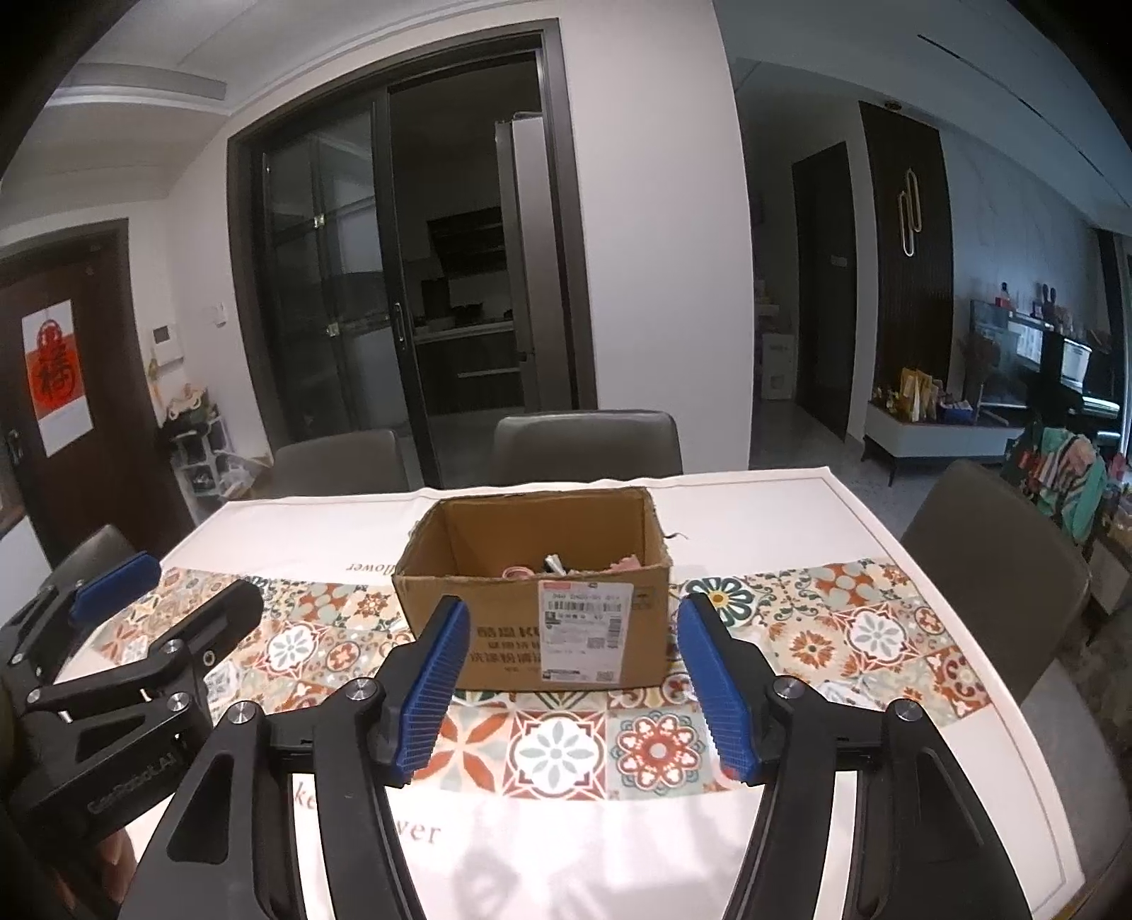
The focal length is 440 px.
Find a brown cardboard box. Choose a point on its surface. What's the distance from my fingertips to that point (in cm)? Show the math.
Where the fingertips would meet: at (576, 607), depth ≈ 12.9 cm
Brown cardboard box: at (465, 541), depth ≈ 48.7 cm
Forward = object depth - fingertip depth = 48.7 - 12.9 = 35.8 cm
Right of the fingertips ≈ -12.3 cm
Down from the fingertips ≈ 2.5 cm
Straight-line distance = √(forward² + right² + down²) = √(35.8² + (-12.3)² + 2.5²) = 37.9 cm
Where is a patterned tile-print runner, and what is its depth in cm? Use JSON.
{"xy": [855, 630], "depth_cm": 40.6}
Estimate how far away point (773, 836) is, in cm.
4.7
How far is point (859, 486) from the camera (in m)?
2.045
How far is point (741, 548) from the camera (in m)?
0.576
